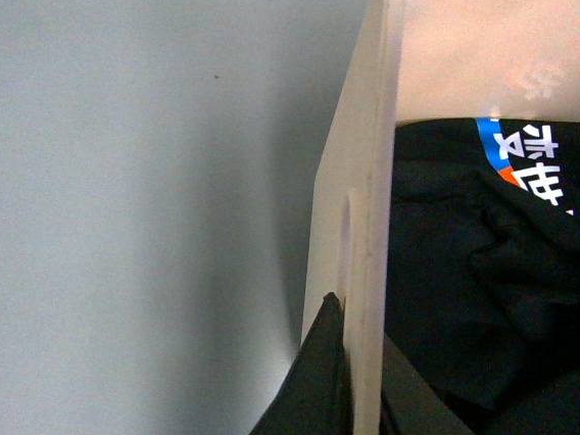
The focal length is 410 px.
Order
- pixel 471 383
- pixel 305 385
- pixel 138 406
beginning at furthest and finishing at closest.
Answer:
pixel 138 406
pixel 471 383
pixel 305 385

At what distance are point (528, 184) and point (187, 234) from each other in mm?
251

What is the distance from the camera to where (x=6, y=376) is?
1.012 feet

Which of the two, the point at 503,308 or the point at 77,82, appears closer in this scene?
the point at 503,308

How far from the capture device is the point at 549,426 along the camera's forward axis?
0.754 ft

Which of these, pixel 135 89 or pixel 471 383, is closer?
pixel 471 383

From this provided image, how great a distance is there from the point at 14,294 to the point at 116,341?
0.291 ft

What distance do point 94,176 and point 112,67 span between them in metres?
0.093

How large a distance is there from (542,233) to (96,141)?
0.341m

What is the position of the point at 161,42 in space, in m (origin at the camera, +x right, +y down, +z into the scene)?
(-0.109, -0.148, 0.350)

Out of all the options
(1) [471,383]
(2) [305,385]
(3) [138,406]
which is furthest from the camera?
(3) [138,406]

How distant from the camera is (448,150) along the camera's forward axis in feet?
0.902

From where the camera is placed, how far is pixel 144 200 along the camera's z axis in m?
0.330

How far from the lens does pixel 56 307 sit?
0.317 m

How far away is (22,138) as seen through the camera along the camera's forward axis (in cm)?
33.6

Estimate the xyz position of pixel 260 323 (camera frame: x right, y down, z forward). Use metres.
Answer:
(-0.023, 0.083, 0.317)

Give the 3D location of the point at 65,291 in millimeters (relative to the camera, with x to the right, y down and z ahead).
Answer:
(-176, 58, 319)

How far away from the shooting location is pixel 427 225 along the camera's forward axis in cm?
27.1

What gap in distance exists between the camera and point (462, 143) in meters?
0.274

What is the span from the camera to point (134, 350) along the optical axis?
31.3 cm

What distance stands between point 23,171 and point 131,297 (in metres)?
0.136

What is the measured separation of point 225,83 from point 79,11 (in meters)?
0.140

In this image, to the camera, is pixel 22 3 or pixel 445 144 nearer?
pixel 445 144
